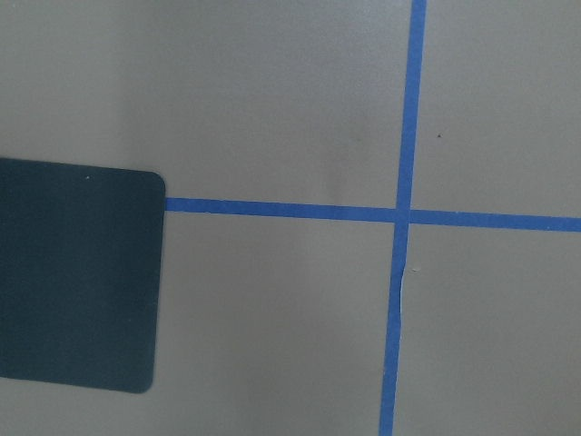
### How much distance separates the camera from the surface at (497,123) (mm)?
about 290 millimeters

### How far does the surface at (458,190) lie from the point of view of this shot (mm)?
about 294 millimeters

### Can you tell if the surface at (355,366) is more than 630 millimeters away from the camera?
no

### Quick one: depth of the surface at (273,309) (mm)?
about 306 millimeters

